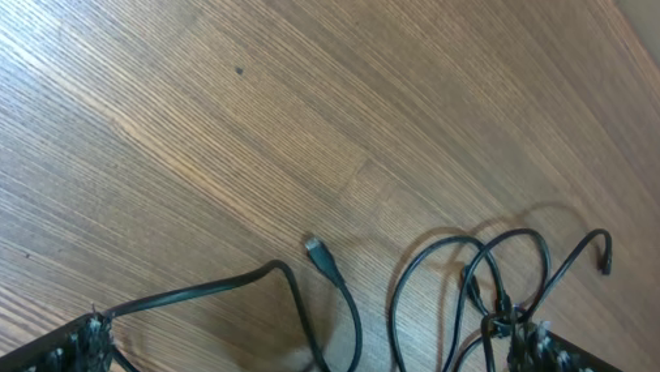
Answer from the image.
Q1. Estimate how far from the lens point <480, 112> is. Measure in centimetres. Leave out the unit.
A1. 38.4

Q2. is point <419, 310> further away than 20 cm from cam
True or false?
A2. true

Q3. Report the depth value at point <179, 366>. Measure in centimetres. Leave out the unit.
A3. 31.2

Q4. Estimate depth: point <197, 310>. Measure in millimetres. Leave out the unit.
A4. 311

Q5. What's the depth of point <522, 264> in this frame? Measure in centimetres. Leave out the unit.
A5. 42.7

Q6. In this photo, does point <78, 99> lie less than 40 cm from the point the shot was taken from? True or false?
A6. true

